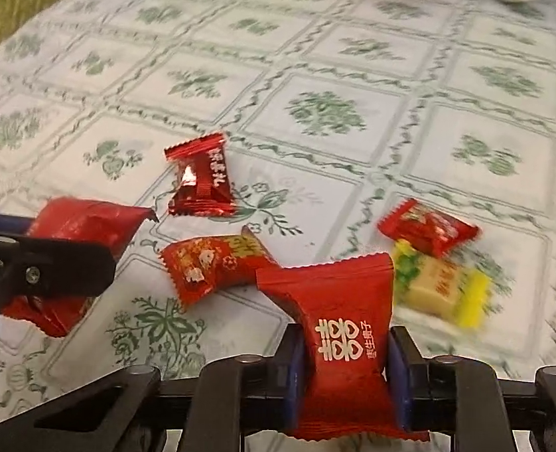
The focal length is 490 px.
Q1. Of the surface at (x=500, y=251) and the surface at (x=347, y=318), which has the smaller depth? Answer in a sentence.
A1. The surface at (x=347, y=318) is nearer the lens.

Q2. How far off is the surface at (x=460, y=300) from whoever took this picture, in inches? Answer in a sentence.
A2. It's roughly 7.7 in from the lens.

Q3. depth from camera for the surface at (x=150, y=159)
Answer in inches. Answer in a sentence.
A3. Its depth is about 11.0 in.

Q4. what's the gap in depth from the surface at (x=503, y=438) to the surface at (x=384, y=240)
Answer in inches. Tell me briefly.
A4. About 6.4 in.

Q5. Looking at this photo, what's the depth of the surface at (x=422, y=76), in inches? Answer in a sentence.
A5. That's 12.5 in.

